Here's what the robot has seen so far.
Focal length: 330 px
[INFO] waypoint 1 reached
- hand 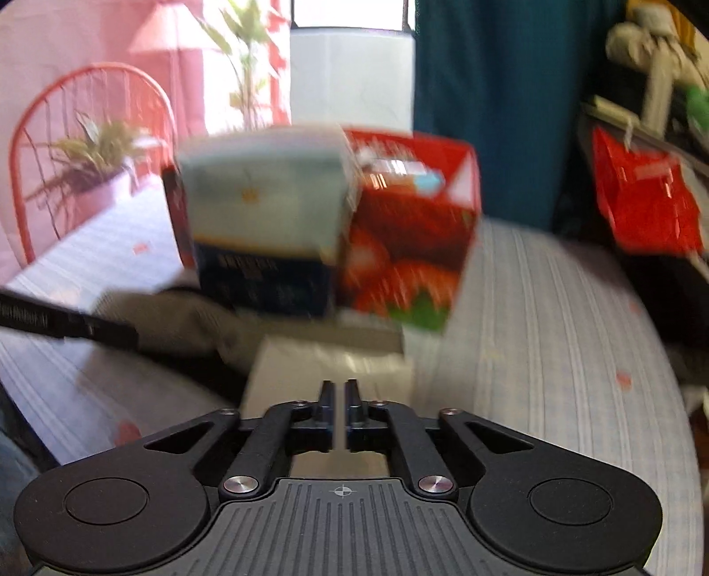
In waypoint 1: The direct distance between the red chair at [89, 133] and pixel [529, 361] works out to seventy-seven centimetres.
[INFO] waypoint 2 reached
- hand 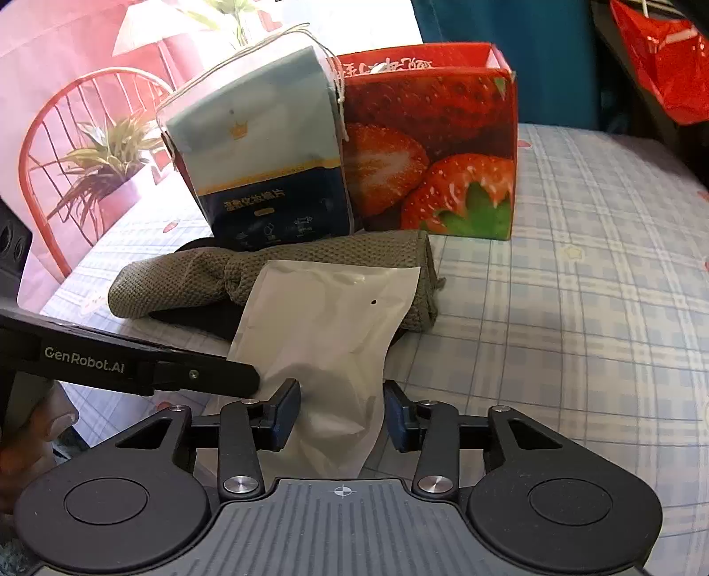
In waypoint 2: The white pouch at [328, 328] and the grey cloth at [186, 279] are fourteen centimetres apart.
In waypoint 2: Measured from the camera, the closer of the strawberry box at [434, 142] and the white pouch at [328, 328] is the white pouch.
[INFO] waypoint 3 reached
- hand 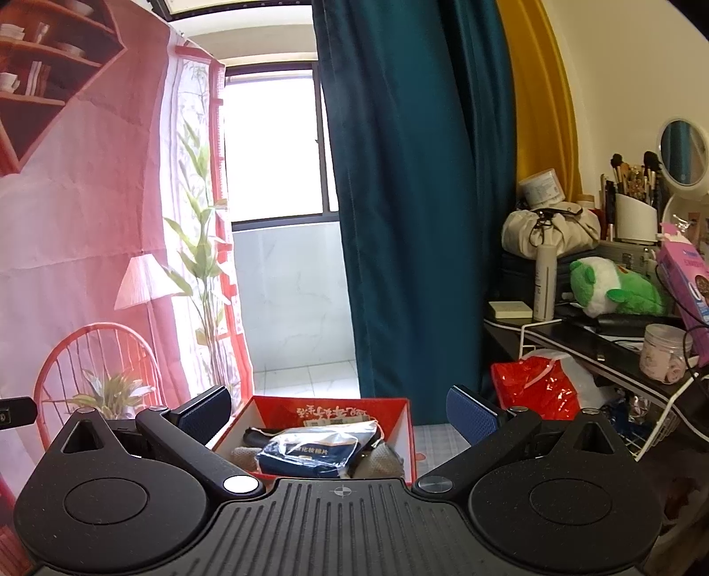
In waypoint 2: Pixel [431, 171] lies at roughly twenty centimetres from the camera.
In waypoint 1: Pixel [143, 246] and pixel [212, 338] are twenty-six centimetres apart.
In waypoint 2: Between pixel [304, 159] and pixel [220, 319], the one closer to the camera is pixel [304, 159].
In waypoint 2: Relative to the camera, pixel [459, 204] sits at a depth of twenty-two centimetres.
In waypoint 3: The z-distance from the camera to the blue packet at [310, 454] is forty-four centimetres.
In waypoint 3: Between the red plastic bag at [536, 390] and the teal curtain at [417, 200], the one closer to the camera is the red plastic bag.
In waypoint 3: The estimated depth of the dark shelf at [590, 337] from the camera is forty-seven centimetres.
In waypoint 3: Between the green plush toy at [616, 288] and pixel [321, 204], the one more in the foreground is the green plush toy at [616, 288].
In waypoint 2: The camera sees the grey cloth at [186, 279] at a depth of twenty-three centimetres.
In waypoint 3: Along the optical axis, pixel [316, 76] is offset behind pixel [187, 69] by one hundred twenty-five centimetres.
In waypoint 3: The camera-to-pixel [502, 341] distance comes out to sixty-one centimetres.
